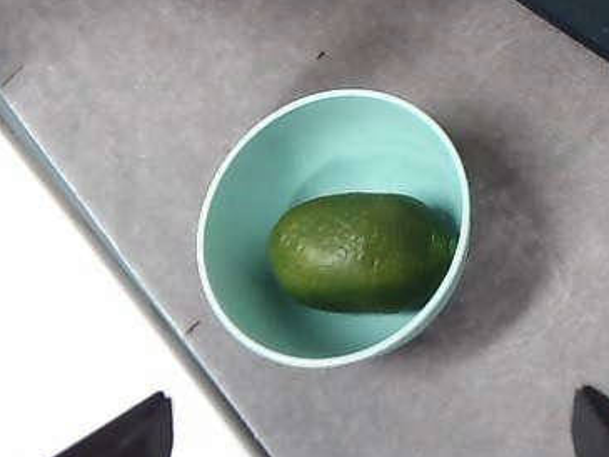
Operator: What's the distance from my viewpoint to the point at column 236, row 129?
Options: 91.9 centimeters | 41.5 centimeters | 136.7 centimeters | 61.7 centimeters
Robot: 41.5 centimeters
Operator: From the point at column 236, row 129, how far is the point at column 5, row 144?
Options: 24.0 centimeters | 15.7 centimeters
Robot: 15.7 centimeters
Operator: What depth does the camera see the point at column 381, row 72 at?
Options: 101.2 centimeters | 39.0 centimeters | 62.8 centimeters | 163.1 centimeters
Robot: 39.0 centimeters
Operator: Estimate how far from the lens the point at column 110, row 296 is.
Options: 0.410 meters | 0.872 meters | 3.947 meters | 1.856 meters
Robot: 0.410 meters
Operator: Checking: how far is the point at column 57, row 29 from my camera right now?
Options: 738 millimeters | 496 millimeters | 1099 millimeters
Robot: 496 millimeters
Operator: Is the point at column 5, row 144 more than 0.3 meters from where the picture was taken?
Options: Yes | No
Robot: Yes
